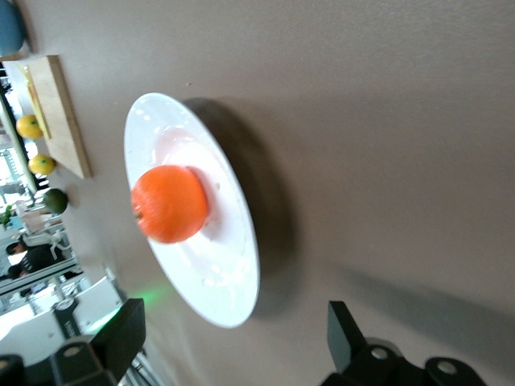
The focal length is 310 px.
For the orange near (170, 203), the width is 6cm.
The depth at the plate near (234, 277) is 26cm.
The depth at the orange near (170, 203) is 26cm.
